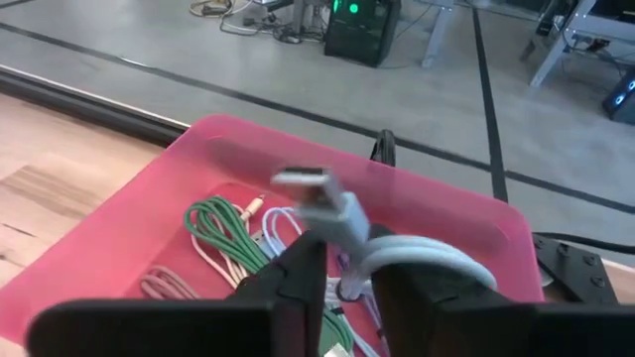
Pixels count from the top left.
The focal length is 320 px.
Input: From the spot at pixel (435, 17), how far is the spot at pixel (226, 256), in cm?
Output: 298.1 centimeters.
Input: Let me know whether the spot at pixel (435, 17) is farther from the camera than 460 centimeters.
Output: No.
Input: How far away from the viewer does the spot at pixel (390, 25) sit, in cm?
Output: 226.2 centimeters.
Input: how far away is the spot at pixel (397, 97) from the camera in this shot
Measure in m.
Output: 2.179 meters.
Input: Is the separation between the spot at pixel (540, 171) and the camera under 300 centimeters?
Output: Yes.
